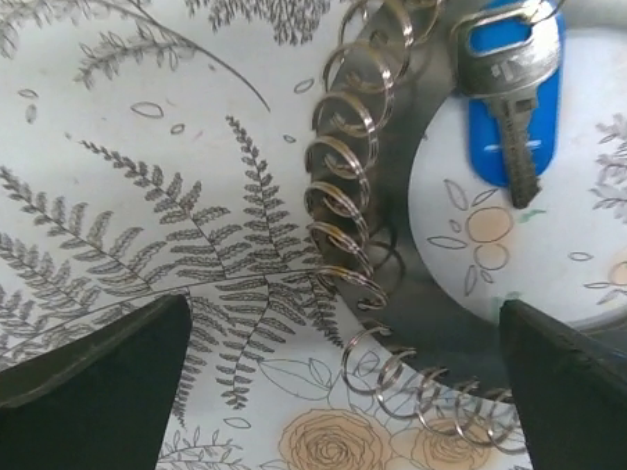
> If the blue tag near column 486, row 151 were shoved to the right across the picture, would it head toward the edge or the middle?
the edge
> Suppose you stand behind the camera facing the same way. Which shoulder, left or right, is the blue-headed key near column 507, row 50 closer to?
right
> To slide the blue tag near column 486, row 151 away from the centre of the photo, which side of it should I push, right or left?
left
